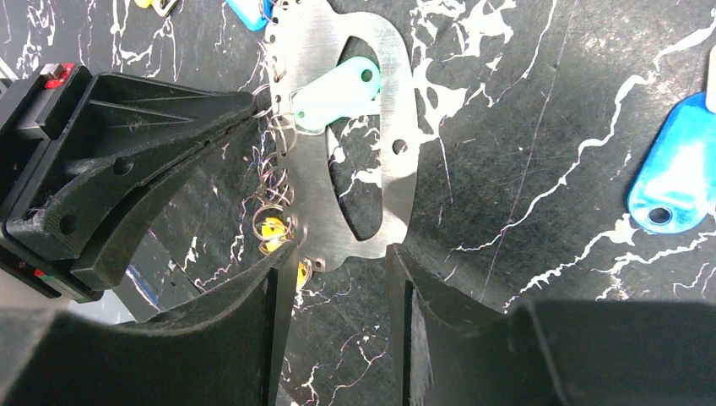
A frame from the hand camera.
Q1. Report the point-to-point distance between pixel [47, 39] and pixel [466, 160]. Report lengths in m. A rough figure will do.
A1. 0.40 m.

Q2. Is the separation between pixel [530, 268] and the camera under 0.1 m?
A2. No.

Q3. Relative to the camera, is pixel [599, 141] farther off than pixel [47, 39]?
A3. No.

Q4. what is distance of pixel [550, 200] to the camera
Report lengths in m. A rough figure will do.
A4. 0.15 m.

